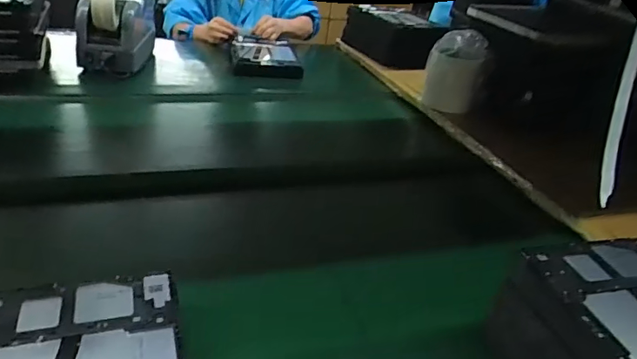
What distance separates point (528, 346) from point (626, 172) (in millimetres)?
336

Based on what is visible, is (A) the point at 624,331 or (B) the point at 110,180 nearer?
(A) the point at 624,331

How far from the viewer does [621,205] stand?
2.031 ft

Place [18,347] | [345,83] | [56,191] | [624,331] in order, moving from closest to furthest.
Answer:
[18,347]
[624,331]
[56,191]
[345,83]

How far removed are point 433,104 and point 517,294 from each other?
52.1 cm

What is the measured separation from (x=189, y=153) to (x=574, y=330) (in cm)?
117.7

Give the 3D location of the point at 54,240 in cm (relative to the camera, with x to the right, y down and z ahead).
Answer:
(-42.3, 9.8, 80.1)

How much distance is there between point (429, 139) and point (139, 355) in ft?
2.256

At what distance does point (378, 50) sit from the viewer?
3.578ft

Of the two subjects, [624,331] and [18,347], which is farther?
[624,331]

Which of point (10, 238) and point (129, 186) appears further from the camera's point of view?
point (10, 238)

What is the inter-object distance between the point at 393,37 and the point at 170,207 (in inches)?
23.17

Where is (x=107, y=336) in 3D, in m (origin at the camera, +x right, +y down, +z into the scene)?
(-0.154, 0.115, 0.365)

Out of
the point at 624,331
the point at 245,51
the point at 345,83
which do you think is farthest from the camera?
the point at 345,83

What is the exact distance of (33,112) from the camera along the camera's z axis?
908 mm

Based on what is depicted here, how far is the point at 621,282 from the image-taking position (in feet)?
1.262

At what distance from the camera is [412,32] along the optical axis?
3.454 ft

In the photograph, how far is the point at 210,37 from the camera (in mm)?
1191

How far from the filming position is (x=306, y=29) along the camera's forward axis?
51.71 inches

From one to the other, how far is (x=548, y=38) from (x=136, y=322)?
691mm

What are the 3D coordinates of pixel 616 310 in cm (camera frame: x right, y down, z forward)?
(24.4, 10.7, 40.9)

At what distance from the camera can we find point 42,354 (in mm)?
345

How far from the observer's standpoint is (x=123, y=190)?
654 millimetres
